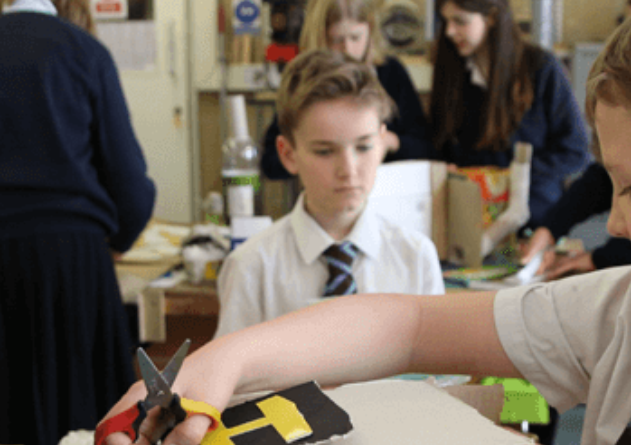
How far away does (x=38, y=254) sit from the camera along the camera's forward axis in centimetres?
253

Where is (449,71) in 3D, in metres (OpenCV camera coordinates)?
(0.46, -0.52, 3.53)

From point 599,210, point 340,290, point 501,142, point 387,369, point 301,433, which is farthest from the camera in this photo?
point 501,142

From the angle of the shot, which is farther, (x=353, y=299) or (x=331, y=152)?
(x=331, y=152)

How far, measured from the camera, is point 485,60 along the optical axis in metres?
3.45

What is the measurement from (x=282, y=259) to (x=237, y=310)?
0.15 metres

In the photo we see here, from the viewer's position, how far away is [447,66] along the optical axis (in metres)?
3.53

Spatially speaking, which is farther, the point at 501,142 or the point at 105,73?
the point at 501,142

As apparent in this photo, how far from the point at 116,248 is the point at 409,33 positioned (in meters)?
3.04

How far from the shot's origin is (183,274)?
2.95m

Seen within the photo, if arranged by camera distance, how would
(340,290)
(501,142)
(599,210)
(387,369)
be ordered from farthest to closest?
1. (501,142)
2. (599,210)
3. (340,290)
4. (387,369)

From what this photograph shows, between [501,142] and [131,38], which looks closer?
[501,142]

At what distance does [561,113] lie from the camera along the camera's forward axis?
3395 mm

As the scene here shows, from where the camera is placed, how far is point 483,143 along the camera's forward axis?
3398 mm

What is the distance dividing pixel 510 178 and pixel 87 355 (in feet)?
4.23

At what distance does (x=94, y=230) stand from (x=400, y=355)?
1.60m

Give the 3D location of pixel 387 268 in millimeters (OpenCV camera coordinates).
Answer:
(162, 106, 2238)

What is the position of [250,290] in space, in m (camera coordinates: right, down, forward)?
(-0.15, 0.15, 2.18)

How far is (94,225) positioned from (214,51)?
3.01 m

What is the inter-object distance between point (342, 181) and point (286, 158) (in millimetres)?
249

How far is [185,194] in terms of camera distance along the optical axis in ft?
18.3

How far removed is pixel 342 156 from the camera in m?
2.21

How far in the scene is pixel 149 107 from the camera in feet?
18.2
